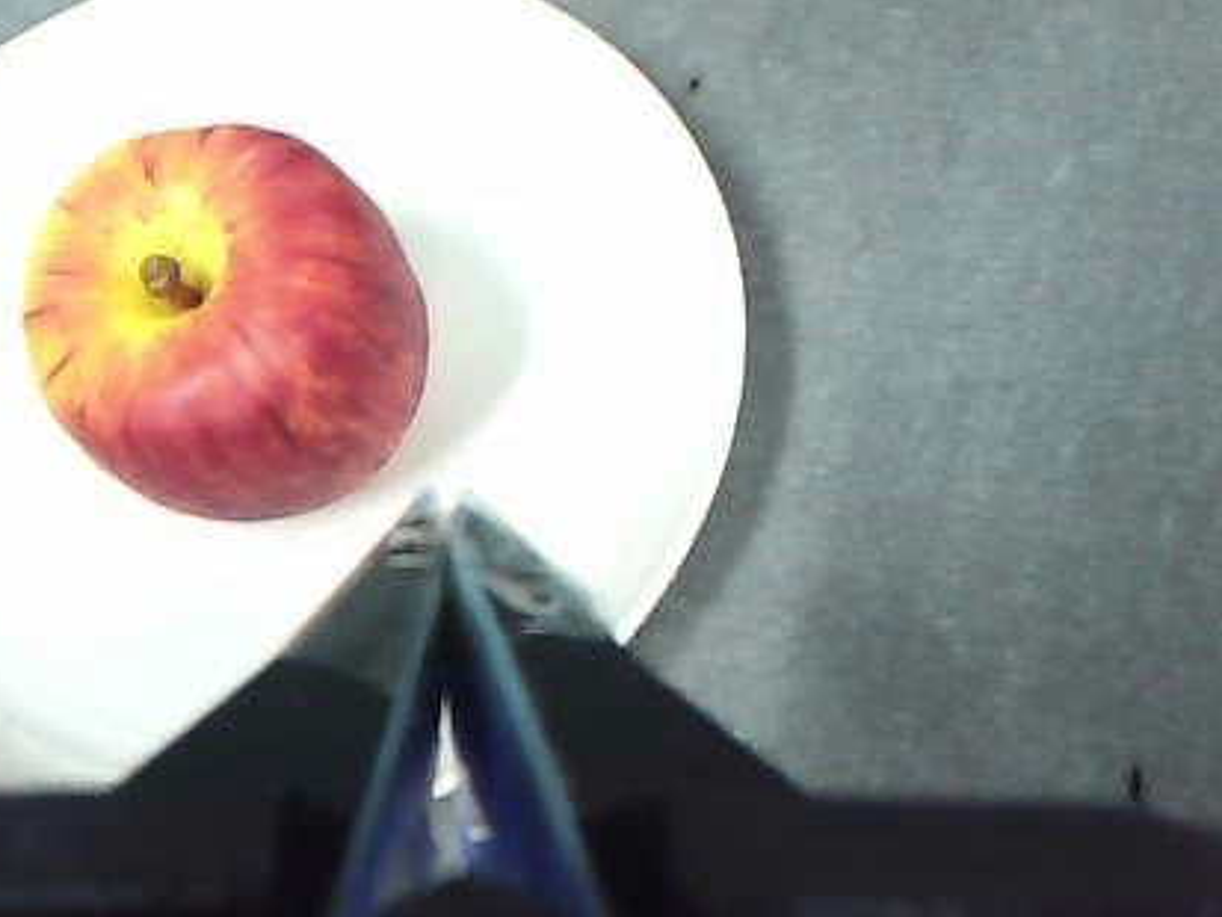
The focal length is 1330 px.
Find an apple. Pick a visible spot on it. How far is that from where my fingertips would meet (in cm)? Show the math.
Where the fingertips would meet: pixel (448, 534), depth ≈ 13.4 cm
Apple: pixel (226, 309), depth ≈ 21.8 cm
Forward = object depth - fingertip depth = 21.8 - 13.4 = 8.4 cm
Right of the fingertips ≈ -3.6 cm
Down from the fingertips ≈ -2.1 cm
Total distance = √(forward² + right² + down²) = √(8.4² + (-3.6)² + (-2.1)²) = 9.4 cm
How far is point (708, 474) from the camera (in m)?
0.232
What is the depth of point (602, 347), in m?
0.272
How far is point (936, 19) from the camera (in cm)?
30.9
